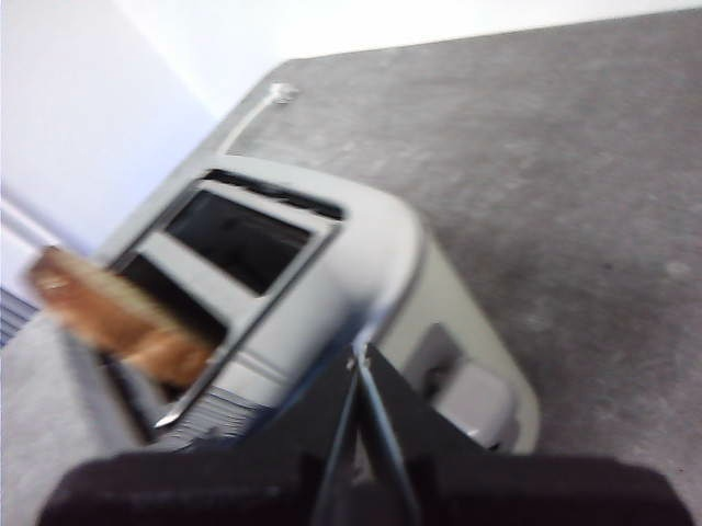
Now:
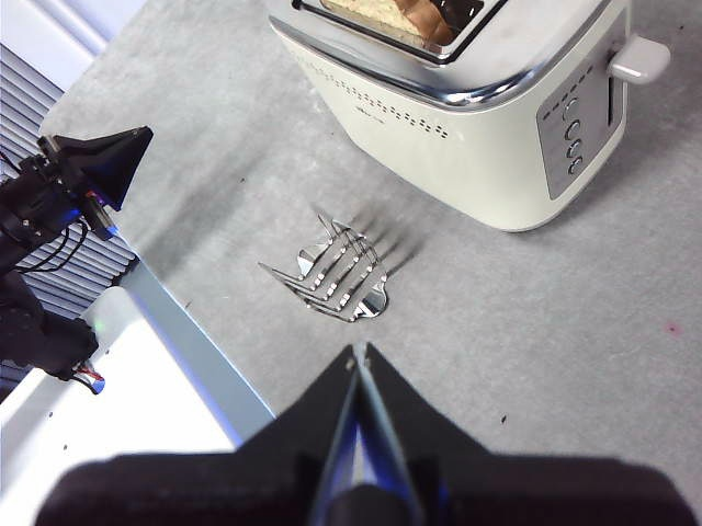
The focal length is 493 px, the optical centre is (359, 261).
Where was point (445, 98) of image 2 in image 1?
hidden
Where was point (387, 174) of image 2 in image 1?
hidden
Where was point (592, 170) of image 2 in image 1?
hidden
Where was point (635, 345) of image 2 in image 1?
out of view
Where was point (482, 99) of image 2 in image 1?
hidden
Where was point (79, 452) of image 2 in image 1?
out of view
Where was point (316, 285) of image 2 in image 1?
out of view
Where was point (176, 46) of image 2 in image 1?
hidden
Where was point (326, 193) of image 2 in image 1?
hidden
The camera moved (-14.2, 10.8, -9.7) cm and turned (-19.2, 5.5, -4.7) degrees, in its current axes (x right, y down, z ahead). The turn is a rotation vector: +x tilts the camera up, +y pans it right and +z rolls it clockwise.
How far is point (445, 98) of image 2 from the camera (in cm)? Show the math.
Same point in image 1: hidden, so can't triangulate
Estimated depth ≈ 28.1 cm
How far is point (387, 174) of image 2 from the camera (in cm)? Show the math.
Same point in image 1: hidden, so can't triangulate
Estimated depth ≈ 49.8 cm
